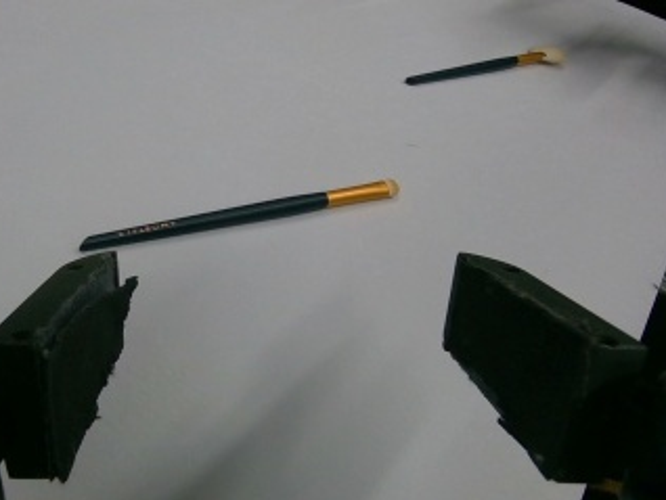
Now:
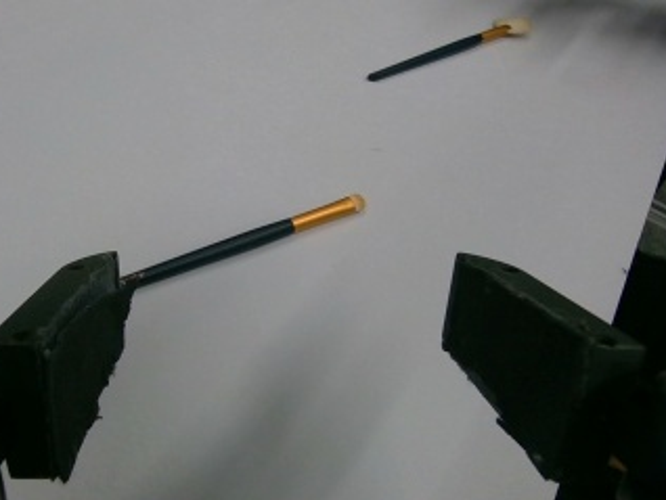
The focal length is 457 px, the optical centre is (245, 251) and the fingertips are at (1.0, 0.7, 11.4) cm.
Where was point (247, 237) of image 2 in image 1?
[277, 204]
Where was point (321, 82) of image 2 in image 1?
[359, 80]
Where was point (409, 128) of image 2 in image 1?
[444, 130]
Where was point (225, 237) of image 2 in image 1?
[252, 202]
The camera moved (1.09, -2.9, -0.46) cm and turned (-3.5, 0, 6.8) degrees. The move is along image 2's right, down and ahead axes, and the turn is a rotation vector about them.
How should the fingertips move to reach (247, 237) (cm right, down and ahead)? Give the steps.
Match in image 1: (277, 204)
Lens distortion: small
Without the rotation = (277, 204) rotated by (3.5, 0, -6.8) degrees = (270, 172)
Parallax in y = 172 - 237 = -65 px
Pixels from centre = 172 - 251 = -79 px
Depth = (focal length * move down - pixels from centre * move ahead) / parallax = (457 * (-2.9) - (-79) * (-0.46)) / (-65) = (-1325.3 - 36.34) / (-65) = -1361.64 / (-65) = 20.9 cm
Right of the camera = (x - centre x) * depth / focal length = (247 - 245) * 20.9 / 457 = 0.1 cm
Down from the camera = (y - centre y) * depth / focal length = (237 - 251) * 20.9 / 457 = -0.6 cm
From the fingertips = (right, down, depth) - fingertips = (0.1, -0.6, 20.9) - (1.0, 0.7, 11.4) = (-0.9, -1.3, 9.5) cm
Between the fingers? no
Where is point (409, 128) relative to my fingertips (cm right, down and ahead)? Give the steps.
Match in image 1: (444, 130)
Lens distortion: small
Without the rotation = (444, 130) rotated by (3.5, 0, -6.8) degrees = (430, 76)
Parallax in y = 76 - 128 = -52 px
Pixels from centre = 76 - 251 = -175 px
Depth = (focal length * move down - pixels from centre * move ahead) / parallax = (457 * (-2.9) - (-175) * (-0.46)) / (-52) = (-1325.3 - 80.5) / (-52) = -1405.8 / (-52) = 27.0 cm
Right of the camera = (x - centre x) * depth / focal length = (409 - 245) * 27.0 / 457 = 9.7 cm
Down from the camera = (y - centre y) * depth / focal length = (128 - 251) * 27.0 / 457 = -7.3 cm
From the fingertips = (right, down, depth) - fingertips = (9.7, -7.3, 27.0) - (1.0, 0.7, 11.4) = (8.7, -8.0, 15.6) cm
Between the fingers? no
